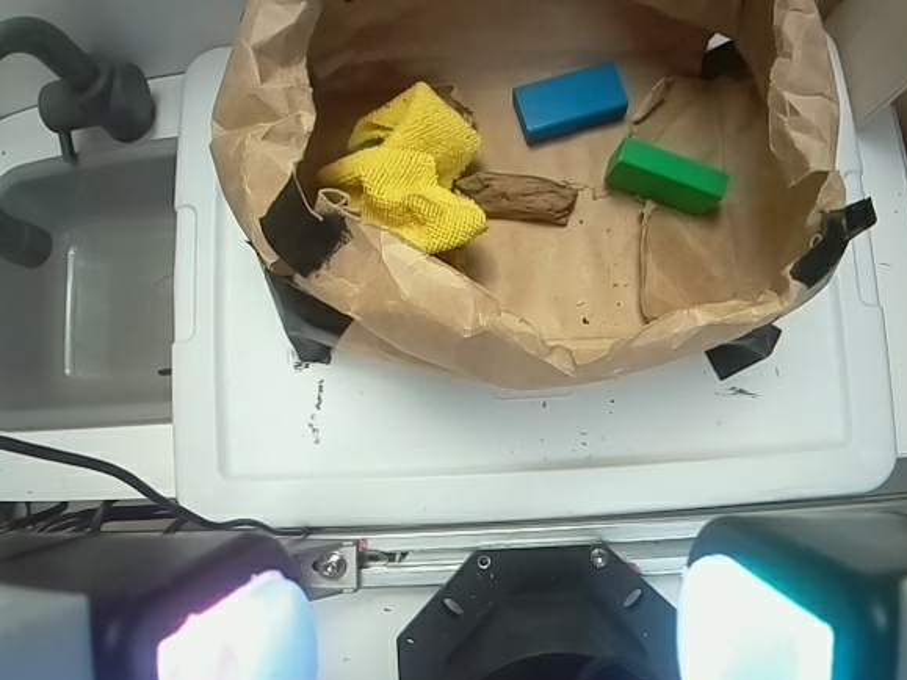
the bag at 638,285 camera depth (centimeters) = 29.0
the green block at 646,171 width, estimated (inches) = 1.1
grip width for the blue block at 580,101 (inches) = 1.3
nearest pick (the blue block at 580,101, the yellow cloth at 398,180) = yellow cloth
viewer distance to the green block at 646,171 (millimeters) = 265
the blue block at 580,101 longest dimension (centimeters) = 6.2
